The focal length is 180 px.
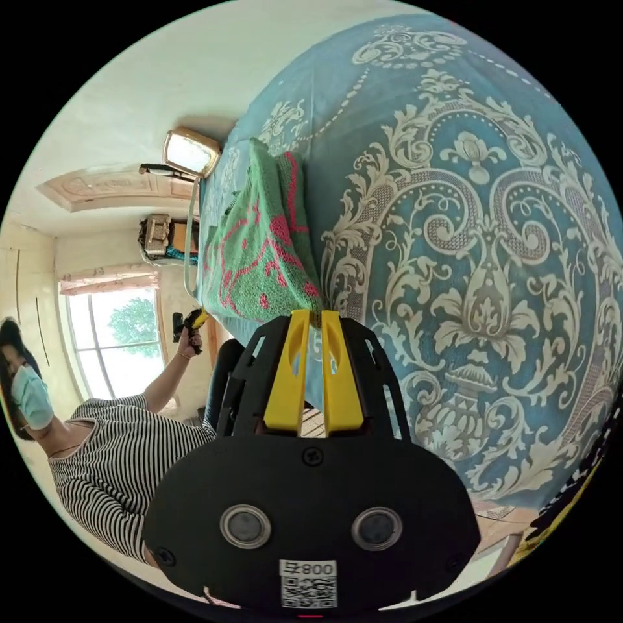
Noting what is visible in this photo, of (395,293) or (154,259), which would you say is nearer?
(395,293)

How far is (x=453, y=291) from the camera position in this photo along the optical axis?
13.6cm

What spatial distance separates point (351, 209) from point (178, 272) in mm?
3948

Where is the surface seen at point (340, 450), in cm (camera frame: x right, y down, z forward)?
(0.8, 4.1, 4.6)

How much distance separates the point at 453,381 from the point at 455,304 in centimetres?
7.2

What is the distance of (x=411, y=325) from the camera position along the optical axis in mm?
167

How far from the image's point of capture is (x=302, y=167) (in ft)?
0.910

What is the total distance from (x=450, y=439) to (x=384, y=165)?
0.318 m

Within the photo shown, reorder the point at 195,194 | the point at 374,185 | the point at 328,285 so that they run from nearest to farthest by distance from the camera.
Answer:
the point at 374,185, the point at 328,285, the point at 195,194

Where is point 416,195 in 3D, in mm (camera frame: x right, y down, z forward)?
(108, -126, 147)

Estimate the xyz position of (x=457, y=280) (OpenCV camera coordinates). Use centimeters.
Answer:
(13.0, -3.2, 13.2)

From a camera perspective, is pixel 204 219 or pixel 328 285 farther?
pixel 204 219

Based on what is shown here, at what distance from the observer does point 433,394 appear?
14.8 cm

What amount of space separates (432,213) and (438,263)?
2.04 inches

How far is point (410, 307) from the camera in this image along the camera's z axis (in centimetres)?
16.8

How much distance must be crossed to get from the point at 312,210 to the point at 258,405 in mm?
289

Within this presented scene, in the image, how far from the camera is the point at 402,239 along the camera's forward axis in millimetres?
168

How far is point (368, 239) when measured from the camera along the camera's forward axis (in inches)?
7.92

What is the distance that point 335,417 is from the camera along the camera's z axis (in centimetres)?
6.2

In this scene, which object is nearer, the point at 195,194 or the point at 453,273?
the point at 453,273

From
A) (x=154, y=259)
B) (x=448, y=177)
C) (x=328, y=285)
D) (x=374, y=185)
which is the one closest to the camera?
(x=448, y=177)

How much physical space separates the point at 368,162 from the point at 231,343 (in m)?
0.709

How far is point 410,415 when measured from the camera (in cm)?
16.0
